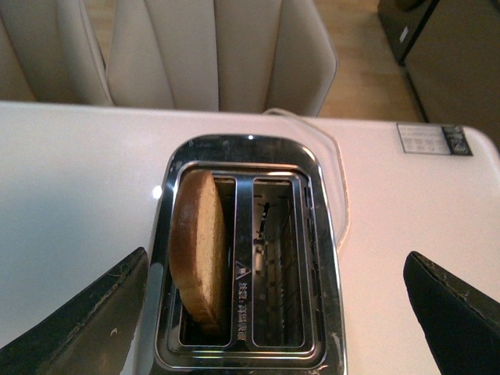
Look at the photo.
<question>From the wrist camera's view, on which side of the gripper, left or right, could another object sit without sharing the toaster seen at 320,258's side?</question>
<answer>Left</answer>
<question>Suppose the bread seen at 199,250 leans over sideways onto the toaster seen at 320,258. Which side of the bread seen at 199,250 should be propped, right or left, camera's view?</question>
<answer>Right</answer>
